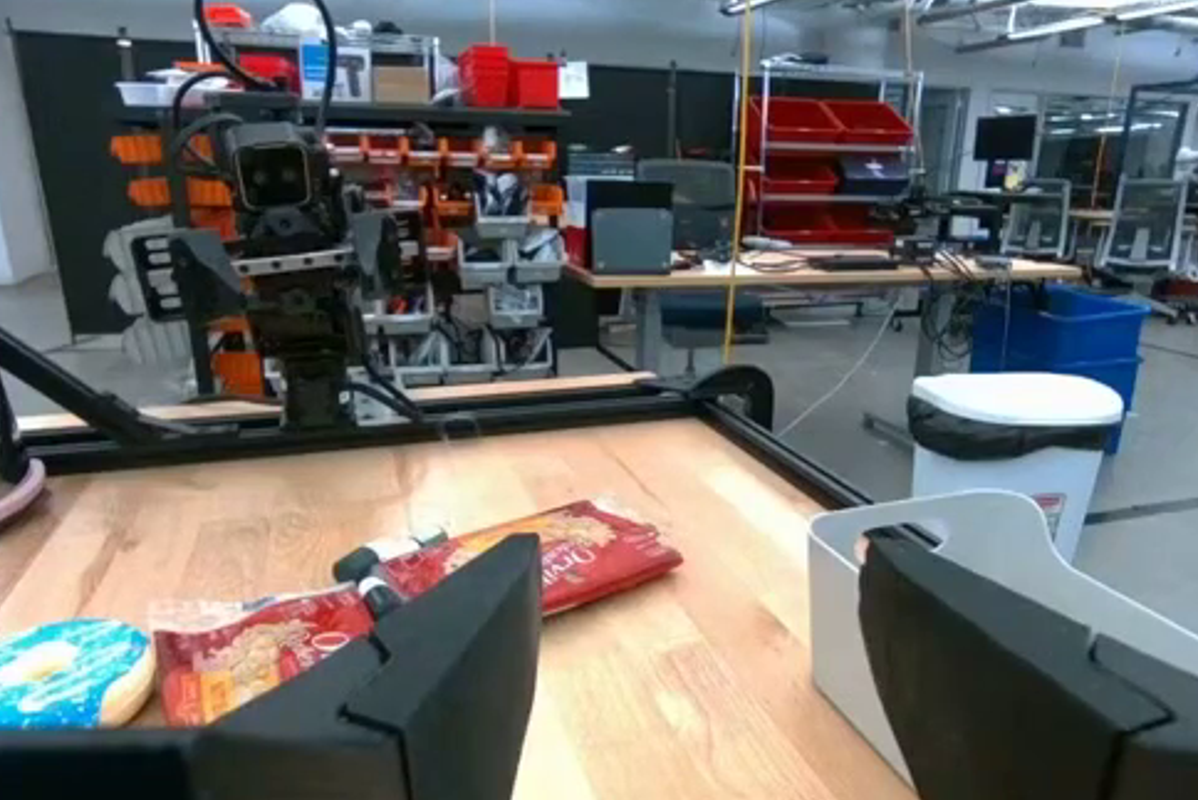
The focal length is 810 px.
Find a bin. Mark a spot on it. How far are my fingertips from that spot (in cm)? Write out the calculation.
Where the fingertips would meet: at (700, 569), depth: about 10.9 cm
Bin: at (1008, 432), depth: about 162.4 cm
Ahead = object depth - fingertip depth = 162.4 - 10.9 = 151.5 cm
Right of the fingertips: about 77.1 cm
Down from the fingertips: about -1.7 cm
Distance = sqrt(ahead^2 + right^2 + down^2) = sqrt(151.5^2 + 77.1^2 + (-1.7)^2) = 170.0 cm
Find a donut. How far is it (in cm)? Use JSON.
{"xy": [63, 674], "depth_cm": 35.0}
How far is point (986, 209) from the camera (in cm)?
381.3
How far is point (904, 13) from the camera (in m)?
4.83
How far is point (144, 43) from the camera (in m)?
3.33
